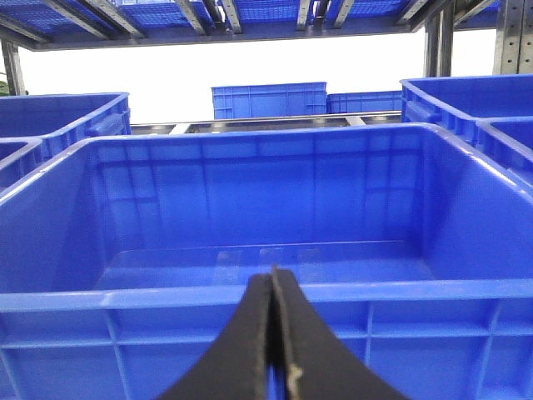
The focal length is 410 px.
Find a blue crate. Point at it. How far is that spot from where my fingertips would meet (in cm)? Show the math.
Where the fingertips would meet: at (274, 303), depth: about 11.7 cm
Blue crate: at (291, 99), depth: about 154.6 cm
Ahead = object depth - fingertip depth = 154.6 - 11.7 = 142.9 cm
Right of the fingertips: about 10.2 cm
Down from the fingertips: about -37.4 cm
Distance = sqrt(ahead^2 + right^2 + down^2) = sqrt(142.9^2 + 10.2^2 + (-37.4)^2) = 148.1 cm
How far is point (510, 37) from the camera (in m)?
1.281
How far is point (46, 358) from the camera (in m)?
0.232
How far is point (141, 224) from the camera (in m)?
0.548
